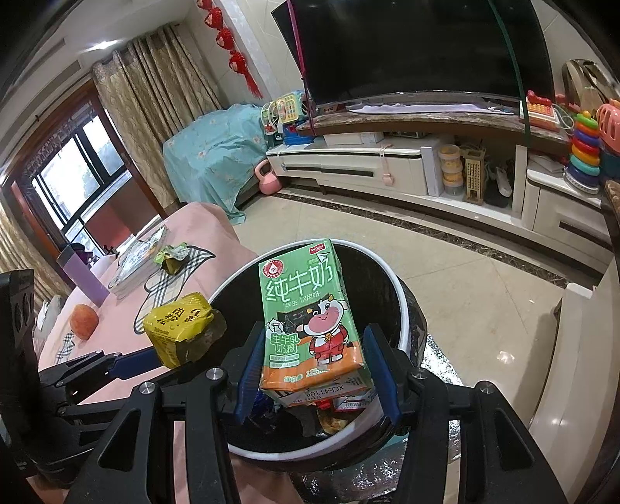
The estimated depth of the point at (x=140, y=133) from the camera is 1.6m.
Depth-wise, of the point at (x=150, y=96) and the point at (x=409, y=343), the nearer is the point at (x=409, y=343).
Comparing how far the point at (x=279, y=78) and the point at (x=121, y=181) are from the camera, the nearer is the point at (x=279, y=78).
